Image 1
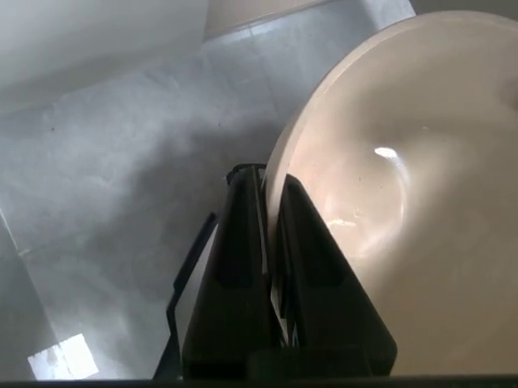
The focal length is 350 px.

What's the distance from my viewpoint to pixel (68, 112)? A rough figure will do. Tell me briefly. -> 612mm from the camera.
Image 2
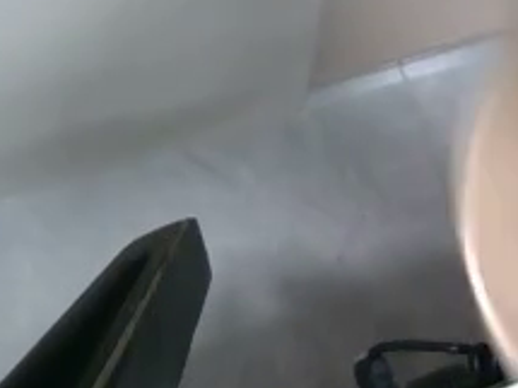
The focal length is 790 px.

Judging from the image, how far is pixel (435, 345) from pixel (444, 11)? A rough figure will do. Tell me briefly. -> 279mm or so.
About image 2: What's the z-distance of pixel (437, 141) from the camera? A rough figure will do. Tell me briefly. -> Somewhere near 731mm.
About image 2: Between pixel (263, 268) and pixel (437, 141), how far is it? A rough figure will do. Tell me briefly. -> Just about 200mm.
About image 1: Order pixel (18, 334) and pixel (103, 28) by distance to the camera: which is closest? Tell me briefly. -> The nearer one is pixel (103, 28).
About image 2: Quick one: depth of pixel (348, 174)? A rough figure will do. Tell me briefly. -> Maybe 729mm.
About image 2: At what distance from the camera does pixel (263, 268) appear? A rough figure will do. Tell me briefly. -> It's about 718mm away.
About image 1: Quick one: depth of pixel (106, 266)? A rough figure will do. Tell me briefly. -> Roughly 665mm from the viewpoint.
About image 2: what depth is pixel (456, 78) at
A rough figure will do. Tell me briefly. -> That's 740mm.
